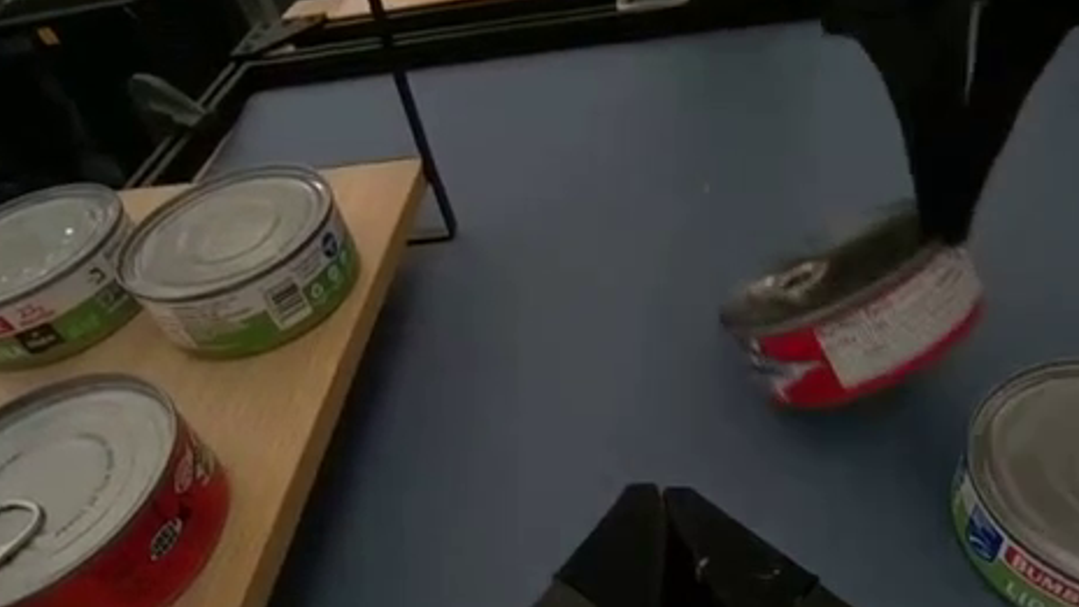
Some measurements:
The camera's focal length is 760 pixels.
Is it the red-sided can at column 859, row 315 or the green-sided tin at column 238, row 259 that's farther from the camera?
(1) the green-sided tin
(2) the red-sided can
1

To pick up the green-sided tin at column 238, row 259, how wide is it across?
(1) 7.6 cm
(2) 13.3 cm
1

how long the red-sided can at column 859, row 315 in real life
(1) 2.8 cm
(2) 7.4 cm
(3) 1.7 cm
(4) 4.5 cm
2

Say how far the red-sided can at column 859, row 315 is from the green-sided tin at column 238, row 259.
(1) 36.9 cm
(2) 22.0 cm
2

